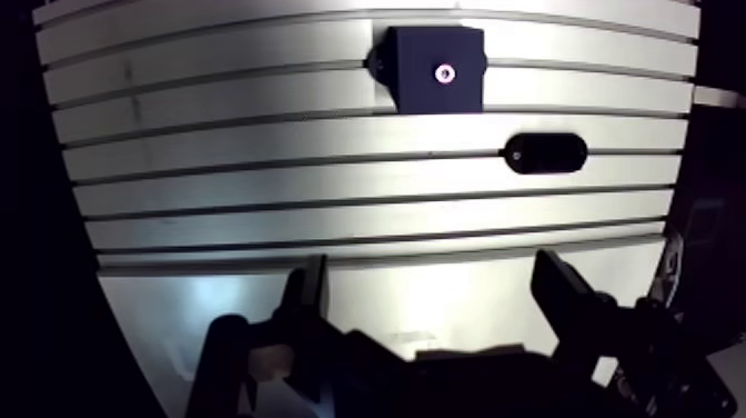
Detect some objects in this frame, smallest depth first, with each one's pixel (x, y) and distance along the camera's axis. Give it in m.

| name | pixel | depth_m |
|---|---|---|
| dark blue box | [425, 70] | 0.336 |
| black oval object | [525, 152] | 0.433 |

